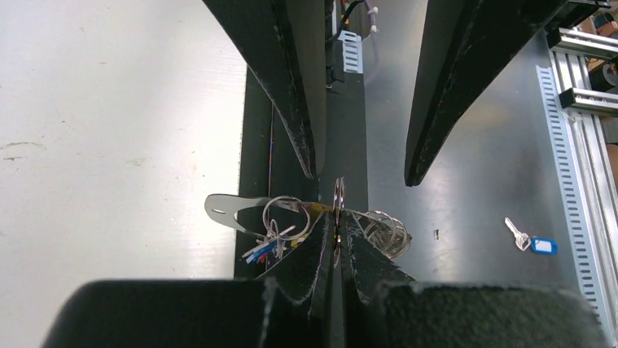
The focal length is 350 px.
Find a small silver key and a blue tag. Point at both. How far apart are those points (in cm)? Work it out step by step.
Small silver key: at (523, 240), depth ~ 52.3 cm
Blue tag: at (544, 246), depth ~ 52.8 cm
Difference in the image plane ~ 3.6 cm
Depth difference = 52.8 - 52.3 = 0.5 cm
Distance = sqrt(difference in the image plane**2 + depth difference**2) = sqrt(3.6**2 + 0.5**2) = 3.6 cm
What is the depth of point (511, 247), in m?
0.516
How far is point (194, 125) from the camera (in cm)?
43.2
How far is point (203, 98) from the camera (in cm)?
44.5
